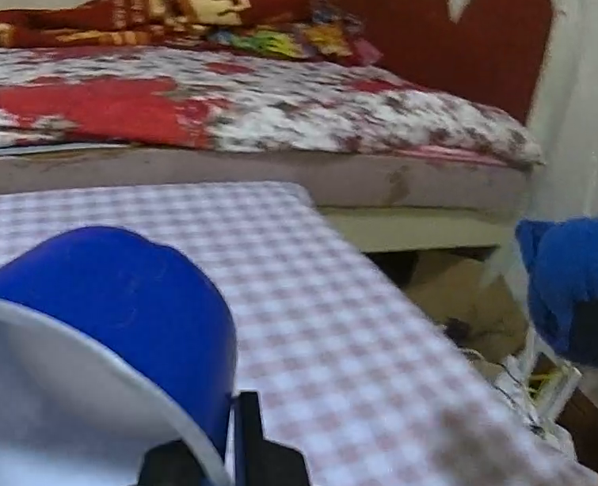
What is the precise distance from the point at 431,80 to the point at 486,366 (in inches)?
31.92

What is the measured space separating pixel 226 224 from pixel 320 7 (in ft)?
4.091

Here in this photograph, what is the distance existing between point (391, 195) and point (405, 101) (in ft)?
0.617

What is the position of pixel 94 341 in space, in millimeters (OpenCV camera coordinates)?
(-33, 16, 73)

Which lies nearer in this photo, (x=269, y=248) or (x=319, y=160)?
(x=269, y=248)

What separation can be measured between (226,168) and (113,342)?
0.628 metres

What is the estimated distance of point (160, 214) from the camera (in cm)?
52.3

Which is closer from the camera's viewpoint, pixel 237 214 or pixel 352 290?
pixel 352 290

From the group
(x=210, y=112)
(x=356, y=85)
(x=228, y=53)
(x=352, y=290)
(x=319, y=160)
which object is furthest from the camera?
(x=228, y=53)

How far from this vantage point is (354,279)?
0.471m

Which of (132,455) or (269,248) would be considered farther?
(269,248)

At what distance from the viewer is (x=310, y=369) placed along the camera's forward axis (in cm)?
34.8

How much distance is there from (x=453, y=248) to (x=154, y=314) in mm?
1134

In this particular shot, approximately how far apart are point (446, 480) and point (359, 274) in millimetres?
244

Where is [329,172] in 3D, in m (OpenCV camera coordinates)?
(0.051, -0.115, 0.783)

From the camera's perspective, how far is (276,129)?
0.717 metres

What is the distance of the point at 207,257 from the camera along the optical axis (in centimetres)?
46.0

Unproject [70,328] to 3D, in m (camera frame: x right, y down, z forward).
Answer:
(-0.037, 0.014, 0.072)

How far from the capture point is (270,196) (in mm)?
612

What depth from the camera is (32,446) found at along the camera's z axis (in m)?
0.116

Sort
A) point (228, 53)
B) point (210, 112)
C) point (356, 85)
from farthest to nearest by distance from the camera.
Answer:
1. point (228, 53)
2. point (356, 85)
3. point (210, 112)

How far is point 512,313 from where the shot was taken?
1.007 meters

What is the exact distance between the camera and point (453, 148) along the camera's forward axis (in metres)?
0.935
